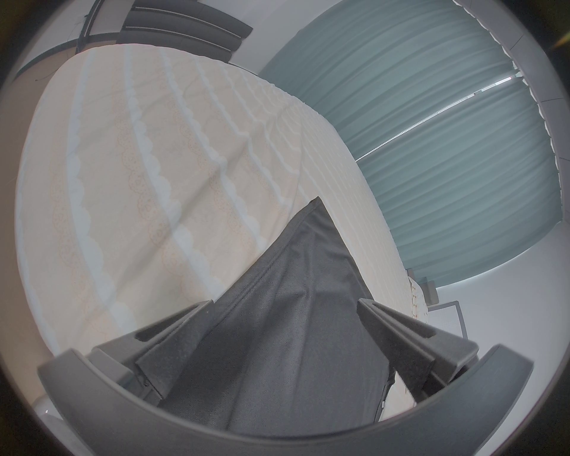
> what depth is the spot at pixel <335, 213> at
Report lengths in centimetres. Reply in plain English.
The camera sees the spot at pixel <335, 213> at a depth of 37.0 centimetres.
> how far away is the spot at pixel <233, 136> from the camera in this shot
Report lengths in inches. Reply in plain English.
The range from the camera to the spot at pixel <233, 136> is 8.5 inches.
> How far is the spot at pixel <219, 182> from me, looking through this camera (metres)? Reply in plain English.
Seen from the camera, the spot at pixel <219, 182> lies at a depth of 0.170 metres.
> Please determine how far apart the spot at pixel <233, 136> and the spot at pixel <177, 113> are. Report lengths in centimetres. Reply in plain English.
Straight-line distance, the spot at pixel <233, 136> to the spot at pixel <177, 113>: 9.2 centimetres.
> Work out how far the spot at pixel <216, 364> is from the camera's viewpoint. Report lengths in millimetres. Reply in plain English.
The estimated depth of the spot at pixel <216, 364> from the camera is 90 millimetres.
